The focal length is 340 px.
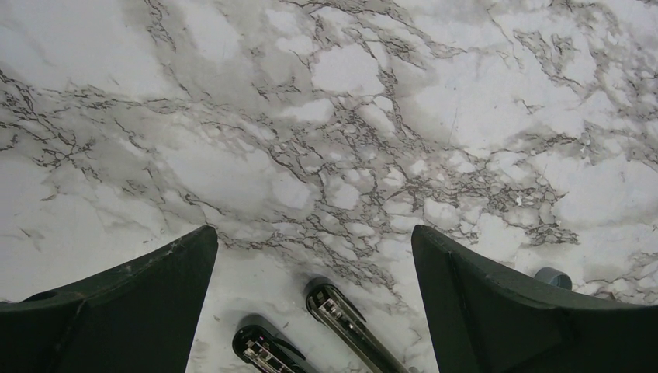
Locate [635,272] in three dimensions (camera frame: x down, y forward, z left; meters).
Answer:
(0.091, 0.368, -0.335)

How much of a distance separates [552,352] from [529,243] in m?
0.309

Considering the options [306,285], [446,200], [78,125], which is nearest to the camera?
[78,125]

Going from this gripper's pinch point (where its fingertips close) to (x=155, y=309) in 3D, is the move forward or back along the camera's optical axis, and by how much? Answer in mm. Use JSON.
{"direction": "back", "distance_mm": 55}

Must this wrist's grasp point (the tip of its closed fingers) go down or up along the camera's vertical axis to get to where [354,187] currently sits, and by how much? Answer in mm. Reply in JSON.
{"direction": "up", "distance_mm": 21}

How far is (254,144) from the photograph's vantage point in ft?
0.828

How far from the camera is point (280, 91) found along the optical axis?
0.252 m

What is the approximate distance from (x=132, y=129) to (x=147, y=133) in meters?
0.010

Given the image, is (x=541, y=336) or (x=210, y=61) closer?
(x=541, y=336)

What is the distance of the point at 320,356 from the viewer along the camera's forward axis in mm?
289

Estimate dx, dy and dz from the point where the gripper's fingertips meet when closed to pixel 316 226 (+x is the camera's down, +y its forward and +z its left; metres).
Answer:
(0.010, 0.123, 0.006)

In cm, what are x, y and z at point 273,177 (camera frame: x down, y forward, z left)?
(-1.0, 25.9, 4.5)

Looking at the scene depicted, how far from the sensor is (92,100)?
223 millimetres

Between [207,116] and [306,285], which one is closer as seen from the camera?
[207,116]

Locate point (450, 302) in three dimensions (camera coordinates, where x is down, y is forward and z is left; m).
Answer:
(0.035, 0.105, -0.037)

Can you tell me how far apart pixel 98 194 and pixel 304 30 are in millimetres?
188

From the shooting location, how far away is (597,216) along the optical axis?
13.54 inches

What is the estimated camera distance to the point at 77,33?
0.216m

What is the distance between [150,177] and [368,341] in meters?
0.206

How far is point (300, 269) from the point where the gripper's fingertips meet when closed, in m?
0.134

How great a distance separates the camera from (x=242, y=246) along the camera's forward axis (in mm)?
260

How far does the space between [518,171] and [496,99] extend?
7.1cm

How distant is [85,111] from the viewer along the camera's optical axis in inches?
8.78

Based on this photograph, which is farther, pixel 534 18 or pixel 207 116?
pixel 534 18

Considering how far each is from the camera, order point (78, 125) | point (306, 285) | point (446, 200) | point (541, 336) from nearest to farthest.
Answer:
point (541, 336) < point (78, 125) < point (306, 285) < point (446, 200)

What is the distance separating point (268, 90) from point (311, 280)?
0.506 ft

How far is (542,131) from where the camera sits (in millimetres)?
314
